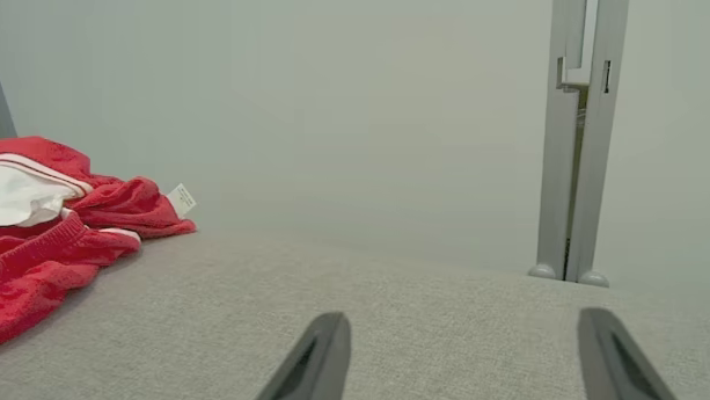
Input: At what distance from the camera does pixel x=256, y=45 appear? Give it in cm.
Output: 85.2 cm
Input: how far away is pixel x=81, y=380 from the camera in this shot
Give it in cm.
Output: 35.1 cm
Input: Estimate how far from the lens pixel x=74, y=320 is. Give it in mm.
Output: 423 mm
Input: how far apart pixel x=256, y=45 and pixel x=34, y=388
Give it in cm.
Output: 59.8 cm
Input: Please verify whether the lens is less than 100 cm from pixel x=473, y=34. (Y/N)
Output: Y
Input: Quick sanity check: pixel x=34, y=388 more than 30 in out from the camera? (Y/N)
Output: N
